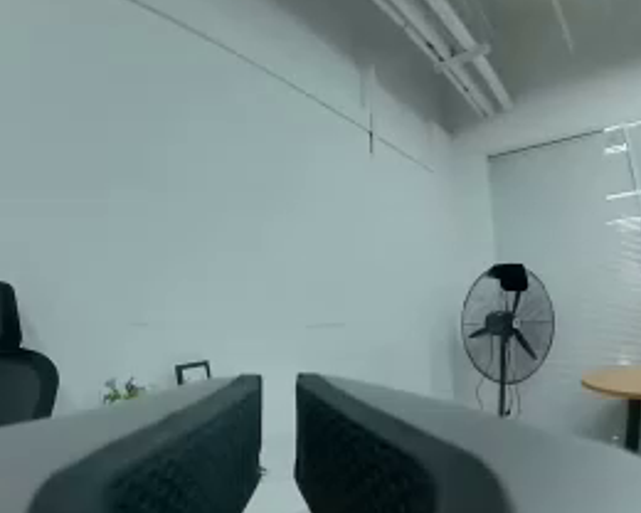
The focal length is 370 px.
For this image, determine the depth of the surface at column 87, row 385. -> Roughly 90.1 cm
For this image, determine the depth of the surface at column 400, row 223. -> Roughly 227.9 cm
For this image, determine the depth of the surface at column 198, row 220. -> Roughly 120.8 cm
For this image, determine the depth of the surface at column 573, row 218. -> Roughly 253.3 cm
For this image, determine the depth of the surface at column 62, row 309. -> Roughly 86.1 cm
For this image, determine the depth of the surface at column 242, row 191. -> Roughly 136.0 cm
